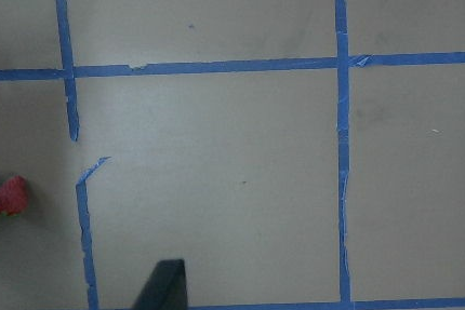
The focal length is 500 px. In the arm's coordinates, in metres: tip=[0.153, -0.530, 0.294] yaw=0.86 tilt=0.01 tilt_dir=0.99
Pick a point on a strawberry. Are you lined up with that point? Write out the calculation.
Strawberry: at (9, 199)
Going straight down, the gripper lands at: (312, 118)
Gap right in the image ~ -0.269 m
Gap up in the image ~ -0.061 m
Image right, in the arm's axes = (cos(yaw), sin(yaw)) = (cos(0.86), sin(0.86)) = (0.652, 0.758)
Image up, in the arm's axes = (-sin(yaw), cos(yaw)) = (-0.758, 0.652)
Move = gap right * image right + gap up * image up = -0.269 * (0.652, 0.758) + (-0.061) * (-0.758, 0.652) = (-0.129, -0.244) m
Target = tip + move = (0.153, -0.530) + (-0.129, -0.244) = (0.024, -0.774) m
Distance to move = sqrt((-0.129)**2 + (-0.244)**2) = 0.276 m
Lined up (within 0.02 m)? 0.276 >= 0.02, so no
